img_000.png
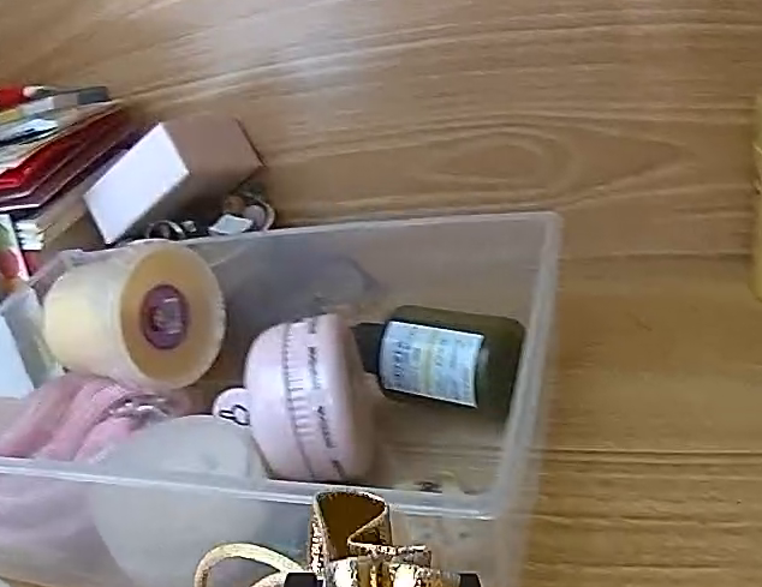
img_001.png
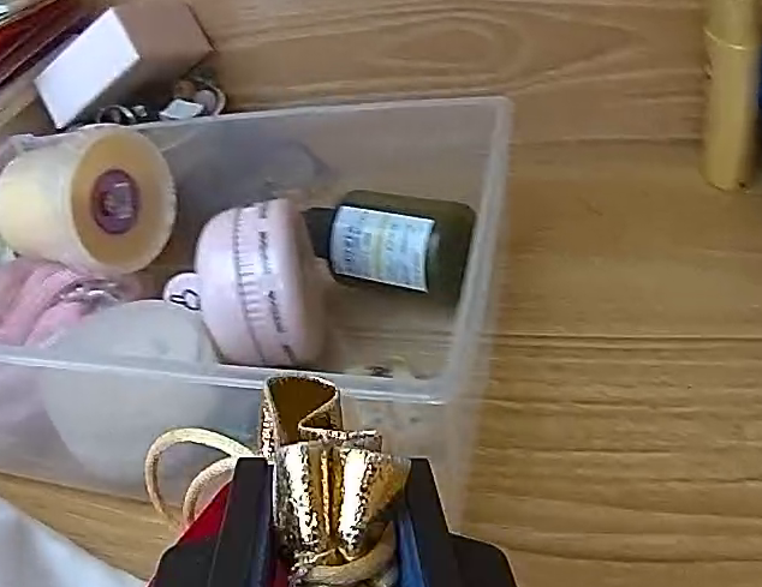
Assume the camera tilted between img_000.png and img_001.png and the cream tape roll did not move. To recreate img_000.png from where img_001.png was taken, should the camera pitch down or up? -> up
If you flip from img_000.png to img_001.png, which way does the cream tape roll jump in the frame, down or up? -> up
